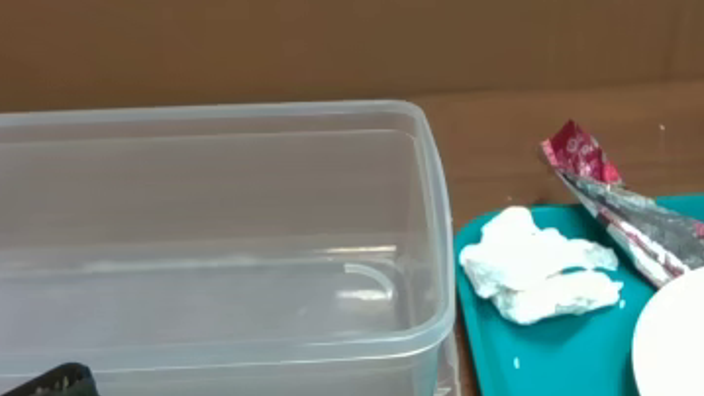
Q: Which is nearer in depth, pixel (x=83, y=324) or pixel (x=506, y=108)? Tell me briefly.
A: pixel (x=83, y=324)
Q: the camera and pixel (x=257, y=146) more than 50 cm apart?
A: no
Q: For this image, determine the depth of pixel (x=397, y=287). Tell me briefly.
A: Looks like 36.9 cm.
Q: What is the depth value of pixel (x=122, y=42)? Tell me briefly.
A: Close to 59.7 cm.
Q: Give me the direct distance from pixel (x=122, y=42) to pixel (x=512, y=293). Tell me briefly.
A: Roughly 44.0 cm.
